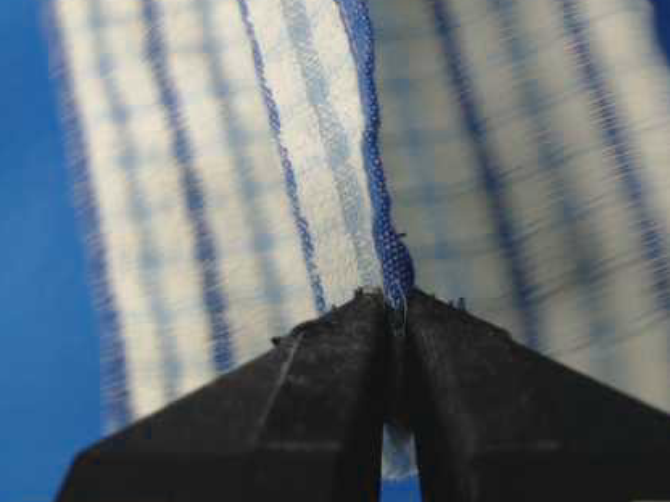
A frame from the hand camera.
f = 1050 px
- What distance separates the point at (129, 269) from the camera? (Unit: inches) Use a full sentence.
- The point at (129, 269) sits 9.5 in from the camera.
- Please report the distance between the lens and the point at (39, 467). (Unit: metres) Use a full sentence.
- The camera is separated from the point at (39, 467) by 0.242 m.
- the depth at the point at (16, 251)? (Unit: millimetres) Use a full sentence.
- Looking through the camera, the point at (16, 251) is about 256 mm away.
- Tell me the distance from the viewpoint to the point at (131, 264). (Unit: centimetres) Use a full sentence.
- The camera is separated from the point at (131, 264) by 24.1 cm.
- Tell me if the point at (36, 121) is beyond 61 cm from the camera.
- Nope
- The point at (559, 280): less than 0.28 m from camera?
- Yep
